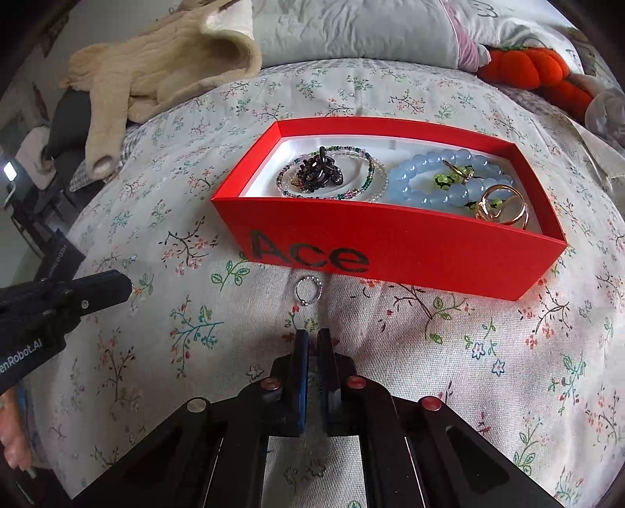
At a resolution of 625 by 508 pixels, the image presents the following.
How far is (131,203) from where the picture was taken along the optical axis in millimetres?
243

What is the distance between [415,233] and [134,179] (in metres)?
0.394

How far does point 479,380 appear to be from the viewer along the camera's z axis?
9.2 centimetres

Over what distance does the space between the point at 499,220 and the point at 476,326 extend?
0.056 metres

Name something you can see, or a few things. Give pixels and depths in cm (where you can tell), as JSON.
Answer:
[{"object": "red box", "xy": [390, 250], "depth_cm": 10.6}, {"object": "beaded ring", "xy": [308, 290]}]

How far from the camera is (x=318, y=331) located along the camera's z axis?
0.125m

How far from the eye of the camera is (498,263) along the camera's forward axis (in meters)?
0.089

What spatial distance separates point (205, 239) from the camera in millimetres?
179

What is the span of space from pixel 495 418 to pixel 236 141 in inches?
14.98

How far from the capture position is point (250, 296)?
0.147 metres

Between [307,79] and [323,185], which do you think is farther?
[307,79]

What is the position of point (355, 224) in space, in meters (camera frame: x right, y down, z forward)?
(0.017, -0.021, 0.098)

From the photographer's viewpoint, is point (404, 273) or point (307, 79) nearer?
point (404, 273)

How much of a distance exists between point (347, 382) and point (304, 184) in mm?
106

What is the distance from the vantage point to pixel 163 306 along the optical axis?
153 mm

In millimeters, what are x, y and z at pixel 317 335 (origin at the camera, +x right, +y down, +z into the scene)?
(2, 31, 120)

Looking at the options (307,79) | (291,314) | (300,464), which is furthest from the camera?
(307,79)

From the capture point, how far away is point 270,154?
0.491ft
